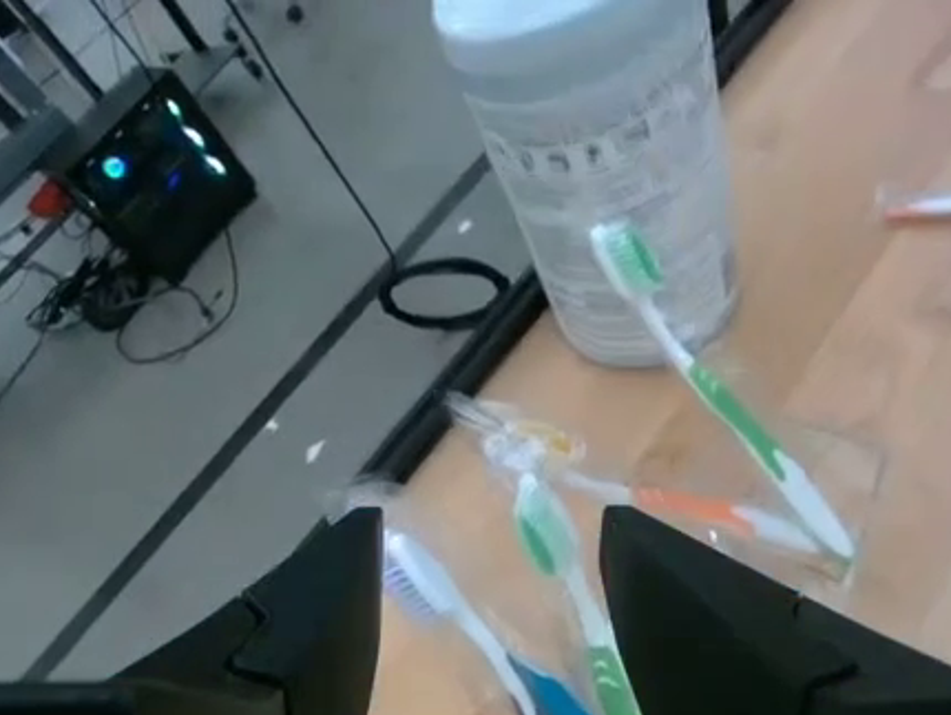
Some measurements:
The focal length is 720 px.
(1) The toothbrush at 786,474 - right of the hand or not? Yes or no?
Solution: Yes.
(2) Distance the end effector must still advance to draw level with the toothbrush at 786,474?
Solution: 0.160 m.
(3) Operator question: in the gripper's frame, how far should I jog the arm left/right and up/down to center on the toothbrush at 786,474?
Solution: 0.134 m right, then 0.067 m down.
